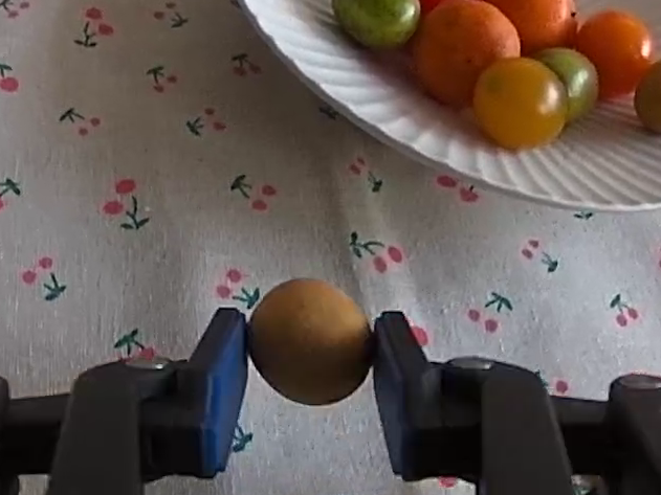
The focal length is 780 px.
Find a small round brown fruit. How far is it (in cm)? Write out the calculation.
Position in the image: (312, 350)
Endpoints: (310, 279), (310, 404)
Size in pixels = 404 - 279 = 125 px
Actual size ~ 2.4 cm
Depth = focal length * actual size / size in pixels = 780 * 2.4 / 125 = 15.0 cm
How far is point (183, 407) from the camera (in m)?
0.100
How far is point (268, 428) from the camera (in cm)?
18.7
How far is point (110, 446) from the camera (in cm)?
8.1
